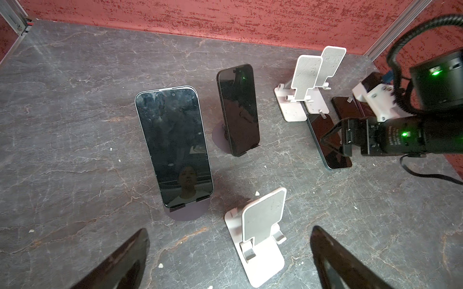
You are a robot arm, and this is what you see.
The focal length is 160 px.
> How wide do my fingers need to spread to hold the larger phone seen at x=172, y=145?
6.9 cm.
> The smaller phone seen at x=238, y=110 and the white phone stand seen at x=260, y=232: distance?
18.3 cm.
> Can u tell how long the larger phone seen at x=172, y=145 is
14.5 cm.
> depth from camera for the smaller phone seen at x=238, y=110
28.8 cm.
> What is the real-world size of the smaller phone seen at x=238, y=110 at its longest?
14.9 cm.
